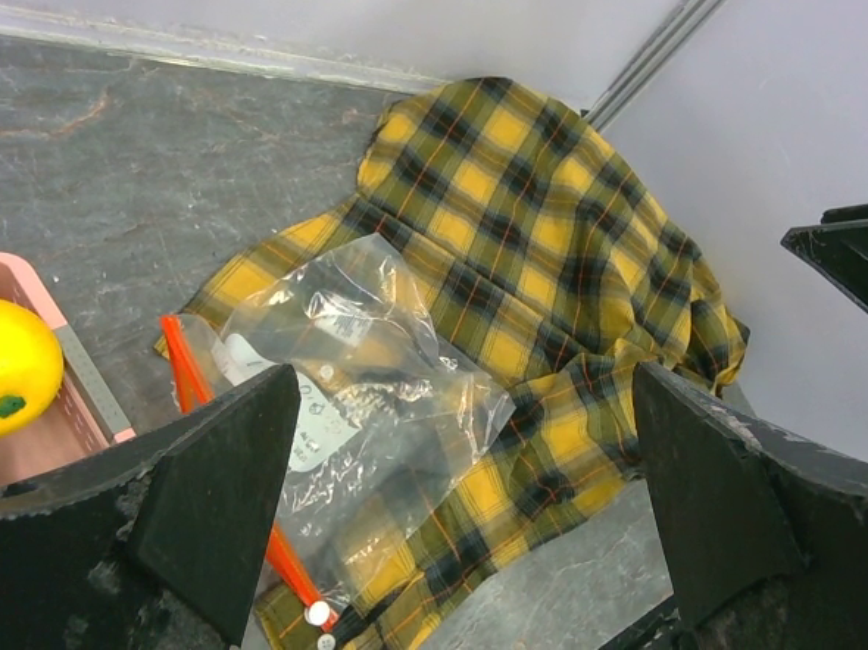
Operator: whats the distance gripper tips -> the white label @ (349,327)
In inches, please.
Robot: 17.0
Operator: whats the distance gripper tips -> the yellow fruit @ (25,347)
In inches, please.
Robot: 11.6
